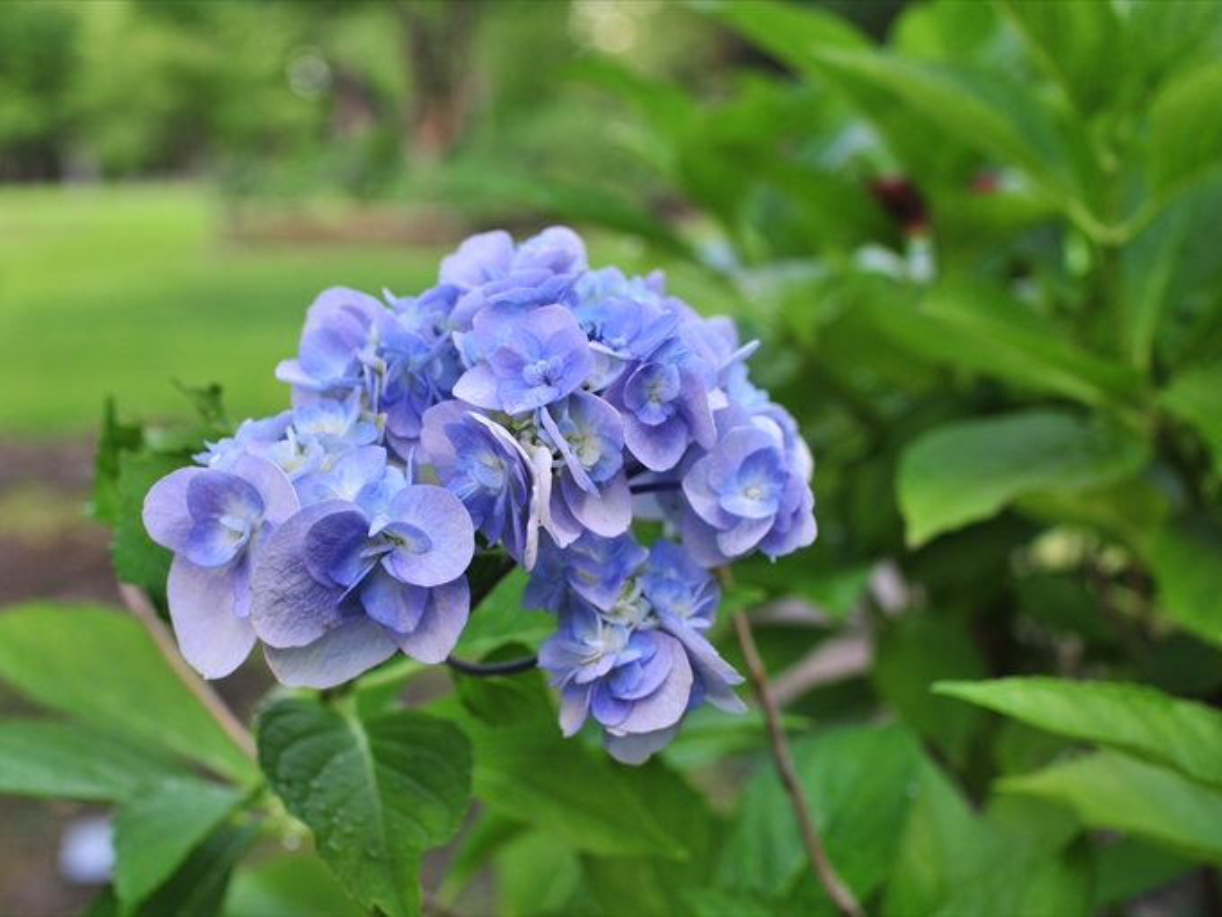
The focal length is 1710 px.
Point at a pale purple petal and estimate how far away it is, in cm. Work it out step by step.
Position in the image: (331, 655)
Opposite edges: (274, 671), (390, 641)
Apparent size = √((390 − 274)² + (671 − 641)²) = 120 px
True size ≈ 2.1 cm
Depth = focal length × true size ÷ apparent size = 1710 × 2.1 ÷ 120 = 29.9 cm
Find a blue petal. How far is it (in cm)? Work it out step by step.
Position in the image: (207, 619)
Opposite edges: (180, 556), (229, 673)
Apparent size = √((229 − 180)² + (673 − 556)²) = 127 px
True size ≈ 2.2 cm
Depth = focal length × true size ÷ apparent size = 1710 × 2.2 ÷ 127 = 29.6 cm
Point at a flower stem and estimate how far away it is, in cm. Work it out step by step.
Position in the image: (184, 671)
Opposite edges: (121, 583), (254, 759)
Apparent size = √((254 − 121)² + (759 − 583)²) = 221 px
True size ≈ 5.7 cm
Depth = focal length × true size ÷ apparent size = 1710 × 5.7 ÷ 221 = 44.1 cm
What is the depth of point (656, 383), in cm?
30.1
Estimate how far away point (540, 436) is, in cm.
29.3
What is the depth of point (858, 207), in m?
0.552
